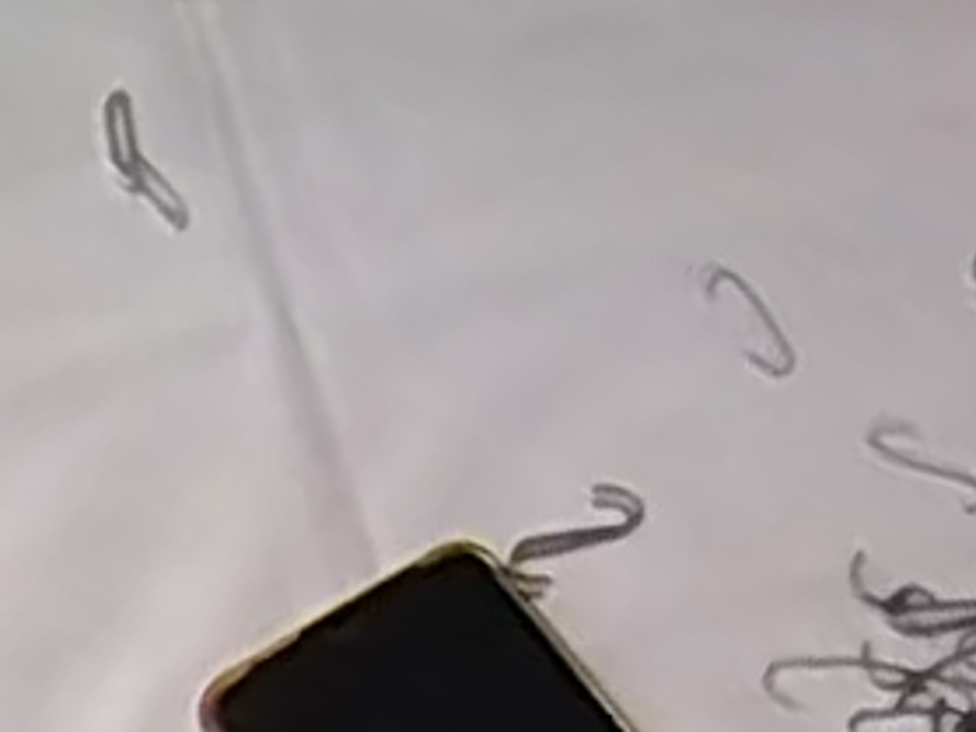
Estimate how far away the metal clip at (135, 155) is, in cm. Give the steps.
Edge pixels: (108, 93), (179, 231)
Real span ≈ 4.1 cm
Span in pixels = √((179 − 108)² + (231 − 93)²) = 155 px
Focal length ≈ 2210 px
Depth = focal length × real span ÷ span in pixels = 2210 × 4.1 ÷ 155 = 58.5 cm
